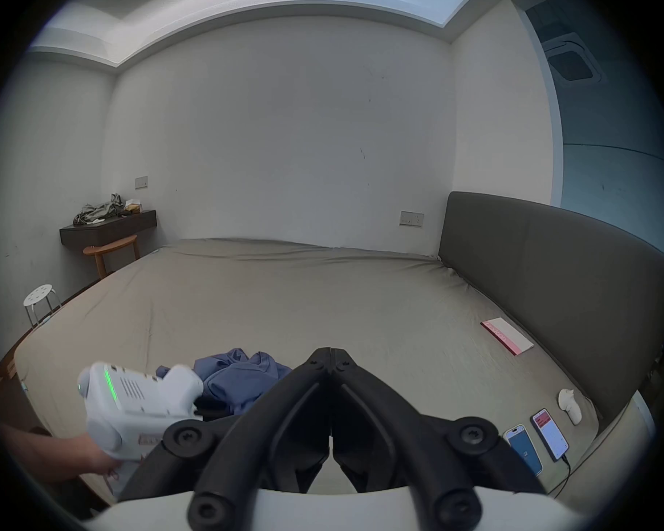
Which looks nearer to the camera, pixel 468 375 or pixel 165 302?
pixel 468 375

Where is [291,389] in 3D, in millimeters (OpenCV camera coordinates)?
(-16, 50, 73)

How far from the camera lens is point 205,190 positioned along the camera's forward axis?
4.077 feet

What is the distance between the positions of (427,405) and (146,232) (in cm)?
214.9

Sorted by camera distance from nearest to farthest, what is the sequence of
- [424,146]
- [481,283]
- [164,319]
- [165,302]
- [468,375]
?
[468,375] < [164,319] < [165,302] < [481,283] < [424,146]

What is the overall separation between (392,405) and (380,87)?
160.5 cm

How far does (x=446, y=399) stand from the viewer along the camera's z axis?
364 millimetres

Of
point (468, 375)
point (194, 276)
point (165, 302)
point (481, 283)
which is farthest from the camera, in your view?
point (481, 283)

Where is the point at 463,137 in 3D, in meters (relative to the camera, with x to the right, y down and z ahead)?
(0.915, -0.884, 1.066)

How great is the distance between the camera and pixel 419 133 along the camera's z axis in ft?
3.77

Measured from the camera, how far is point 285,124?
3.661 feet

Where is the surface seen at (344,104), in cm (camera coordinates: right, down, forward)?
(8.8, -104.5, 107.7)

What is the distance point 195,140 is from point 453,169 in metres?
1.88

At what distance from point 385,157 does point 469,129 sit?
25.25 inches

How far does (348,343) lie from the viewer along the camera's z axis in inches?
21.50

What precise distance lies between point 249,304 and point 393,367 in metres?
0.50

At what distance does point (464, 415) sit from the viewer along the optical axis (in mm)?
313

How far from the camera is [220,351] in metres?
0.45

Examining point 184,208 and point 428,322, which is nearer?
point 428,322

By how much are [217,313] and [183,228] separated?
1.16 metres

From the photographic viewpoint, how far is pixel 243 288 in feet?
2.52

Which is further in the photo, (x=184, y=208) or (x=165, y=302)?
(x=184, y=208)

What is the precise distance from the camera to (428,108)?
3.526 ft
